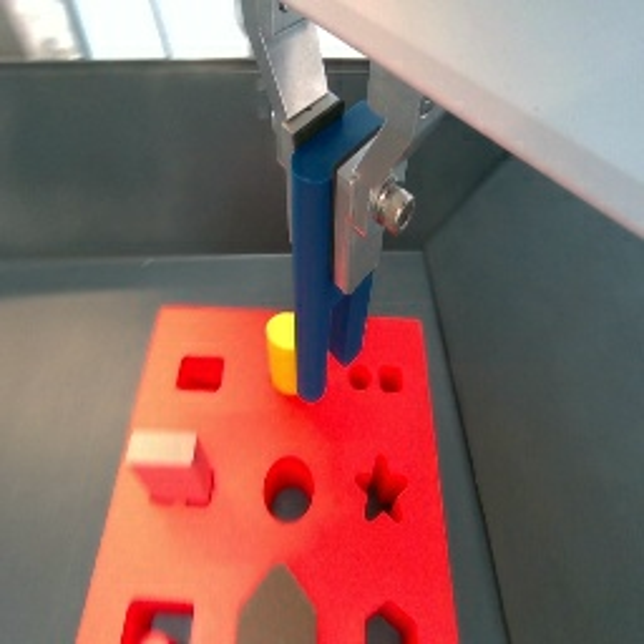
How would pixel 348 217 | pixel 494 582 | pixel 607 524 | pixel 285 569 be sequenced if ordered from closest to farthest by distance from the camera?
pixel 348 217 → pixel 285 569 → pixel 607 524 → pixel 494 582

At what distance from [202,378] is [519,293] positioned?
0.284 metres

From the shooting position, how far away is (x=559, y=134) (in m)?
0.063

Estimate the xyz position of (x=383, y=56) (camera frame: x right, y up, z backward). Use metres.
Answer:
(0.014, 0.041, -0.080)

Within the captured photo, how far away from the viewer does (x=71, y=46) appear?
38.0cm

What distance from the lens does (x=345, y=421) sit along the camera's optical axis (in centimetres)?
30.1

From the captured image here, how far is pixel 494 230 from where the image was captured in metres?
0.382

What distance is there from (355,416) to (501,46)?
25.5 centimetres

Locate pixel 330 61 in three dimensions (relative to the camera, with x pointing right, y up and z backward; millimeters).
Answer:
(15, 179, -357)

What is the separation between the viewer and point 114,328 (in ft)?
1.286

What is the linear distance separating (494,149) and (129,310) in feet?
1.289

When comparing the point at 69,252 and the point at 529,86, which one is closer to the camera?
the point at 529,86

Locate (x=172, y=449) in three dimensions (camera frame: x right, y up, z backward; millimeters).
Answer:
(-85, -57, -233)

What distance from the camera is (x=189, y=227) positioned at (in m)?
0.421

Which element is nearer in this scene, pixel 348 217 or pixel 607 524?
pixel 348 217

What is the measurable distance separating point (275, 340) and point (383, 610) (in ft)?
0.514

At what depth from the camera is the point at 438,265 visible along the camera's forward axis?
0.424 metres

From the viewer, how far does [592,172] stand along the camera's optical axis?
0.063 metres

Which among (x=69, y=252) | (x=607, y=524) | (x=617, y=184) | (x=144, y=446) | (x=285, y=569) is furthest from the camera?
(x=69, y=252)

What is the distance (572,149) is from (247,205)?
37.3 cm

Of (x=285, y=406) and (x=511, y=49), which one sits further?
(x=285, y=406)

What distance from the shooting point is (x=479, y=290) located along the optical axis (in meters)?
0.377

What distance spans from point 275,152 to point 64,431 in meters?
0.273
